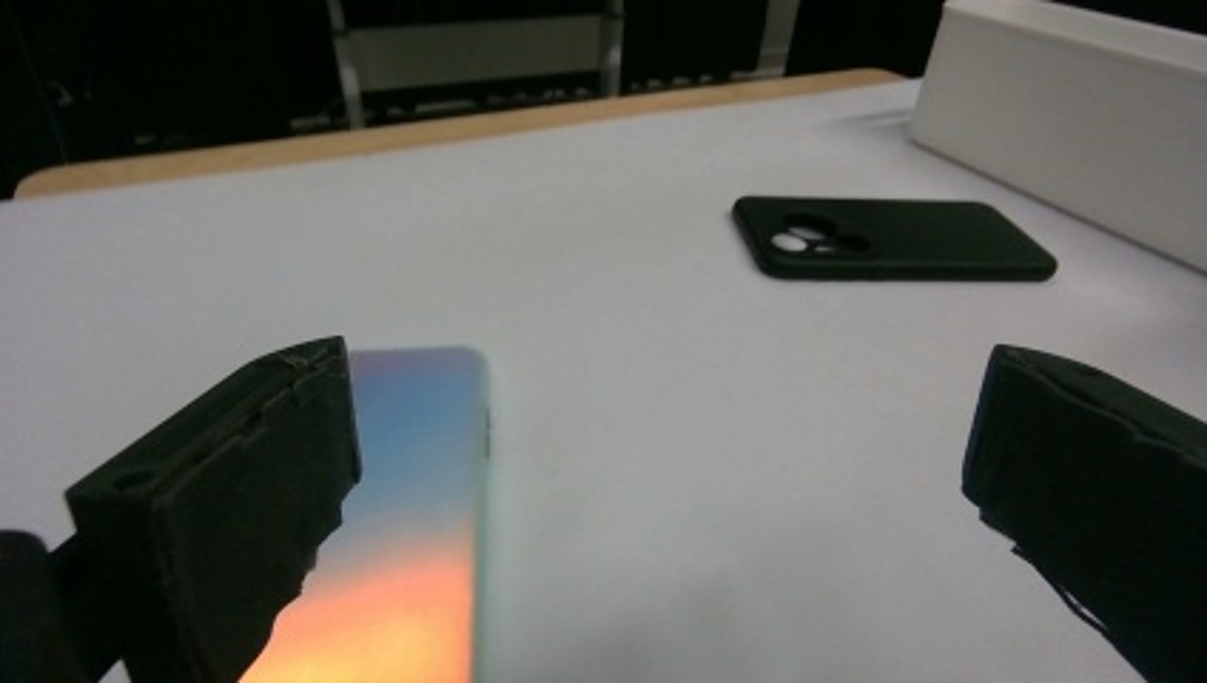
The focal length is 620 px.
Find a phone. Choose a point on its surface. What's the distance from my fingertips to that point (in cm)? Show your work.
Where the fingertips would meet: pixel (656, 383), depth ~ 11.4 cm
Phone: pixel (815, 237), depth ~ 33.6 cm
Ahead = object depth - fingertip depth = 33.6 - 11.4 = 22.2 cm
Right of the fingertips ~ 10.6 cm
Down from the fingertips ~ -6.5 cm
Total distance = sqrt(ahead**2 + right**2 + down**2) = sqrt(22.2**2 + 10.6**2 + (-6.5)**2) = 25.4 cm
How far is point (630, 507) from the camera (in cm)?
20.2
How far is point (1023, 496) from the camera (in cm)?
7.8
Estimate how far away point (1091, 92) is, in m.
0.360
